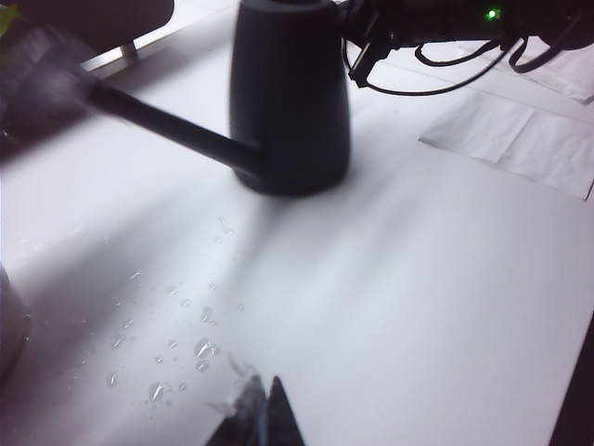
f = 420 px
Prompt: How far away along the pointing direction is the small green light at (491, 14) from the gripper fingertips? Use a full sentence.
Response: Projected onto the approach axis, the distance from the fingertips to the small green light at (491, 14) comes to 32.3 centimetres.

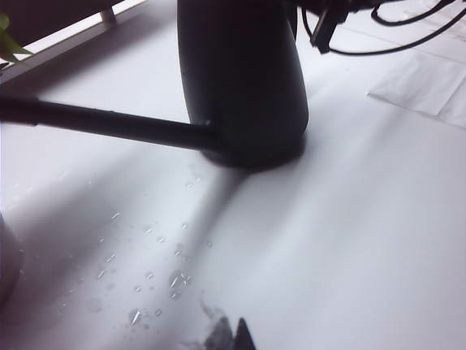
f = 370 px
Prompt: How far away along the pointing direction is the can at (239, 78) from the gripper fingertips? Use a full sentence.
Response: Projected onto the approach axis, the distance from the fingertips to the can at (239, 78) comes to 29.6 centimetres.

